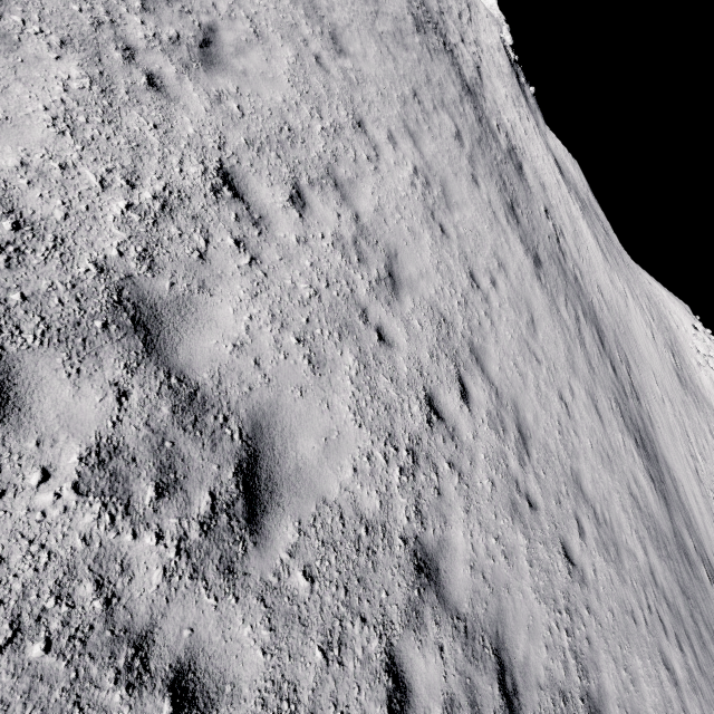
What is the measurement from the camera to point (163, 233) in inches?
140

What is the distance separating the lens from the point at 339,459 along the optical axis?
3957 millimetres

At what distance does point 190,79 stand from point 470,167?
893 cm

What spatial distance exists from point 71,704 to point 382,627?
2.47 meters

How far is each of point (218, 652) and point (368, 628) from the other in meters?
1.47

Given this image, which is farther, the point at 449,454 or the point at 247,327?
the point at 449,454

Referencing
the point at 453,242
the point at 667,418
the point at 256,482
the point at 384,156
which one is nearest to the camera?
the point at 256,482

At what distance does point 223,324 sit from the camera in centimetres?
363

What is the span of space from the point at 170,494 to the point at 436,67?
15.5 meters

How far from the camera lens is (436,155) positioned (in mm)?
9492

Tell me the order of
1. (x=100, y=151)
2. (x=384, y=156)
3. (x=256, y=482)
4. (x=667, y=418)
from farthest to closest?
1. (x=667, y=418)
2. (x=384, y=156)
3. (x=100, y=151)
4. (x=256, y=482)

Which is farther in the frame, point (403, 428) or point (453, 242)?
point (453, 242)

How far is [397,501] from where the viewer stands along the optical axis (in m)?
4.29

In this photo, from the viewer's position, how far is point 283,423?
3662 mm

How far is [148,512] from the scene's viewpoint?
8.55 ft

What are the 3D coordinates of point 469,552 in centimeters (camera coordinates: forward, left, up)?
(478, -150, -262)

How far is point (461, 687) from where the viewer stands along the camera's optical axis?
384 cm

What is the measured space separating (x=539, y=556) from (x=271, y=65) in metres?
9.27

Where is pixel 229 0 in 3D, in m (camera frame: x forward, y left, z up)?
(5.77, 2.07, 5.76)

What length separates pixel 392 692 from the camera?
10.8 ft

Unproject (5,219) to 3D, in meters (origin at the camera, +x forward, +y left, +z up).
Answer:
(2.74, 2.70, 1.06)

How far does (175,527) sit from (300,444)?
52.5 inches

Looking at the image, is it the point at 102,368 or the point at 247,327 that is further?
the point at 247,327
